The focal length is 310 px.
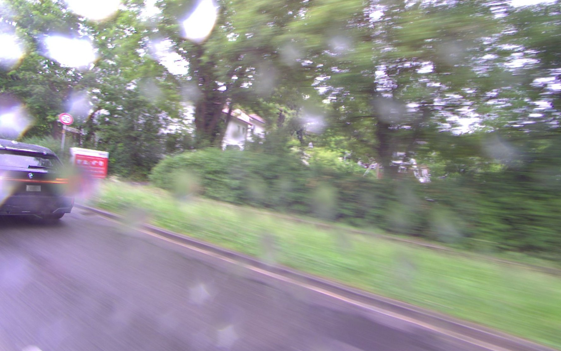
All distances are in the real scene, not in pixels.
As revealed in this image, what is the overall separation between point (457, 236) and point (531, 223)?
1700mm

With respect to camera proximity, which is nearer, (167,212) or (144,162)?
(167,212)

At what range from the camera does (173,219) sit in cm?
696

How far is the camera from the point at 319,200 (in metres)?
9.46

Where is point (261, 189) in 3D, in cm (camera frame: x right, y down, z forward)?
(-65, 45, 1040)

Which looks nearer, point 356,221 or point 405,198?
point 405,198

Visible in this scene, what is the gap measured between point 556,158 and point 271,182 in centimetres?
749

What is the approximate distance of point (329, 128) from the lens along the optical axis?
12.7m

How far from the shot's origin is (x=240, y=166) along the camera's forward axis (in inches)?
434

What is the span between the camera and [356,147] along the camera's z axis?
50.5ft

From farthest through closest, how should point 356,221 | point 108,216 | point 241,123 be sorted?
point 241,123, point 356,221, point 108,216

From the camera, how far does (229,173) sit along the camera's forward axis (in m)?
11.2

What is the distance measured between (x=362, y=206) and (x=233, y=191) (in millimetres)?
4392

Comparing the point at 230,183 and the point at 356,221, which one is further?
the point at 230,183

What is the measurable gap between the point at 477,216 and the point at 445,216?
0.73 m

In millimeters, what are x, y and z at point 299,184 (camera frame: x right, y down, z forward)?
(618, 289, 9815)

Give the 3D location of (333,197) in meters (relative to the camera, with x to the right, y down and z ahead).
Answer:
(1.61, 0.65, 9.41)

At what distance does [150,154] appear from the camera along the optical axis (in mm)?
20162

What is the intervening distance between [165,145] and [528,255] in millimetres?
20637

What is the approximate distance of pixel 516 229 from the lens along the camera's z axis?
753 cm

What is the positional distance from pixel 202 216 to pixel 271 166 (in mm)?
3954

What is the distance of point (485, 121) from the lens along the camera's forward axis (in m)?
5.83

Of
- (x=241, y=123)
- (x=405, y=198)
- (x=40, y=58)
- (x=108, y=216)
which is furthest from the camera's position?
(x=241, y=123)
